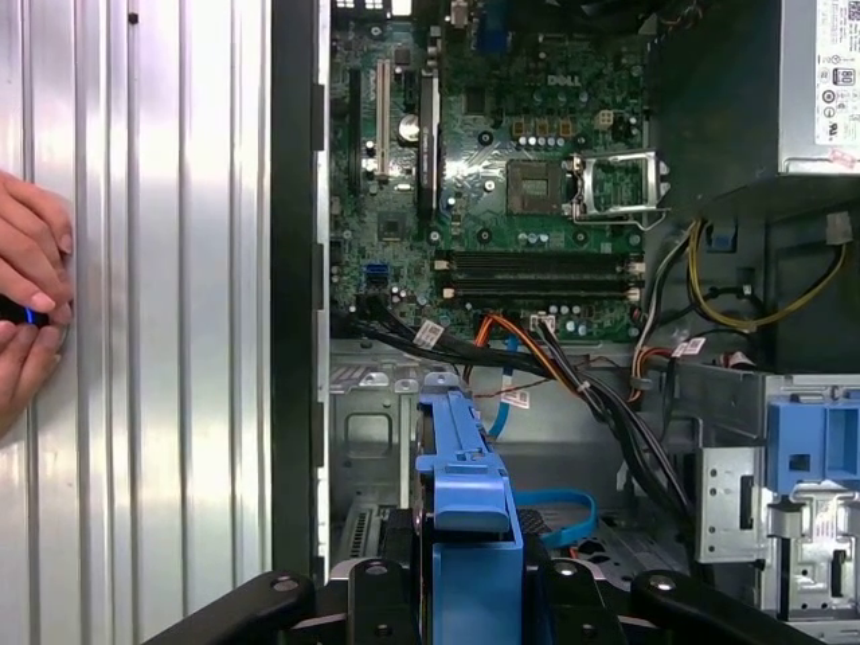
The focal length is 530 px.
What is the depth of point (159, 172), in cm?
41.8
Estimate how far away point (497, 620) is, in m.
0.125
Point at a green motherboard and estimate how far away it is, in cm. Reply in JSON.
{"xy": [491, 245], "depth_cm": 41.2}
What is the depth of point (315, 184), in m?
0.253
